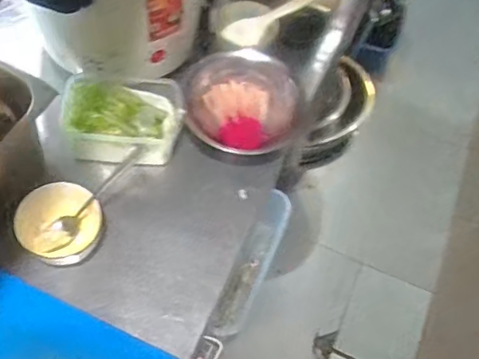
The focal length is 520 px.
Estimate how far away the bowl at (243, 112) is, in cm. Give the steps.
Edges: (183, 106), (308, 106)
Real span ≈ 19.4 cm
Span in pixels = 308 - 183 = 125 px
Distance from the camera = focal length * real span / span in pixels = 520 * 19.4 / 125 = 80.7 cm
